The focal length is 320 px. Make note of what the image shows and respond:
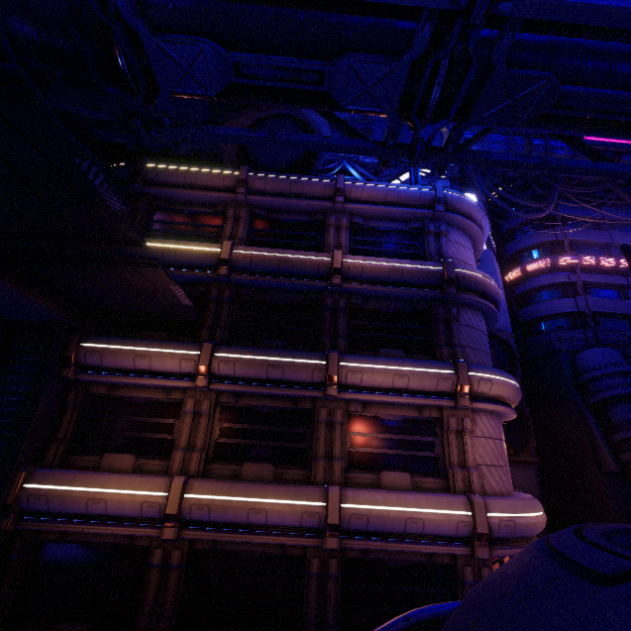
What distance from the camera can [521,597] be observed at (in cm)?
227

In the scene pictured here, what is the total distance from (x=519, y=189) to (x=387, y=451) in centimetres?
3537

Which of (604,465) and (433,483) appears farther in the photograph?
(604,465)

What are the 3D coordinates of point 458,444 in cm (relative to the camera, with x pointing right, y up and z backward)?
(546, -492, -1214)

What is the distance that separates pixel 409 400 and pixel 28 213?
1244cm

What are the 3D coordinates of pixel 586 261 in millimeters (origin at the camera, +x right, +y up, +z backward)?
(24741, 4973, -28917)

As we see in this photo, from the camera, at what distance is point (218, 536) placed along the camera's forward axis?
1003cm

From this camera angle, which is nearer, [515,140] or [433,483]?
[433,483]

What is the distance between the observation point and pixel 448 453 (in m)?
12.0

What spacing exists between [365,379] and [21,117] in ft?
36.4

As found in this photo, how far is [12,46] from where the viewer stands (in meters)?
5.02

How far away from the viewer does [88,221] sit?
7.13 meters

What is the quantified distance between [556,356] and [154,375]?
78.6 ft

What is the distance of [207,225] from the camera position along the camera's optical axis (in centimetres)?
1582

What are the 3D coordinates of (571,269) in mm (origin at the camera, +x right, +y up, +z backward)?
(23838, 4258, -29589)

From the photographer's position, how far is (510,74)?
4.55 metres

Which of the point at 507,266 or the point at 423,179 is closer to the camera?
the point at 423,179

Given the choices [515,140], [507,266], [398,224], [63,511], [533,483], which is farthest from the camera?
[507,266]

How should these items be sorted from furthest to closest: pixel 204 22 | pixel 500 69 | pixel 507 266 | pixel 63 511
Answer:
pixel 507 266, pixel 63 511, pixel 204 22, pixel 500 69

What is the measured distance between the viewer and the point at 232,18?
4.86 m

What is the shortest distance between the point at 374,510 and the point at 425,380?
15.8 feet

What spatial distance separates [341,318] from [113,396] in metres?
9.59

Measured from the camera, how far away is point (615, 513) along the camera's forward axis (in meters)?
16.7
